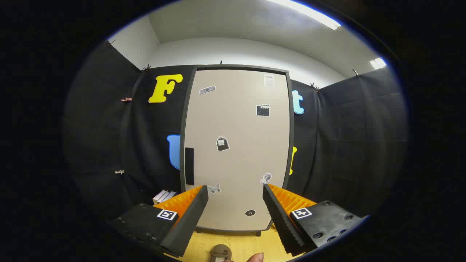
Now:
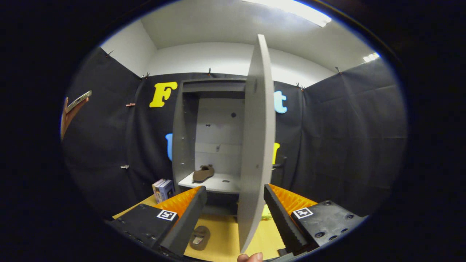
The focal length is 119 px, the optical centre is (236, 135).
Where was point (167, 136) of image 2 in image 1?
[169, 137]
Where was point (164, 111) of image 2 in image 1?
[166, 107]
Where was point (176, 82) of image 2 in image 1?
[181, 74]
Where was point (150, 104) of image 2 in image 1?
[150, 100]
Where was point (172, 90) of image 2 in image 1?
[176, 83]
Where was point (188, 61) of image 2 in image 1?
[193, 54]
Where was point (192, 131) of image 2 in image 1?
hidden
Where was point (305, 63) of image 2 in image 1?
[312, 63]
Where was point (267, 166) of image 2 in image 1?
moved
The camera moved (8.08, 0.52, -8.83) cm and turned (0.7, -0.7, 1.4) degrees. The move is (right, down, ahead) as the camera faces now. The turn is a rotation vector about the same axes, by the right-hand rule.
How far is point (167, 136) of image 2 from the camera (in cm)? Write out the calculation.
In image 1: (169, 137)
Lens distortion: too large to triangulate
Depth ≈ 88.2 cm
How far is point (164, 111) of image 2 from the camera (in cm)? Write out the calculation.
In image 1: (166, 107)
Lens distortion: too large to triangulate
Depth ≈ 88.4 cm
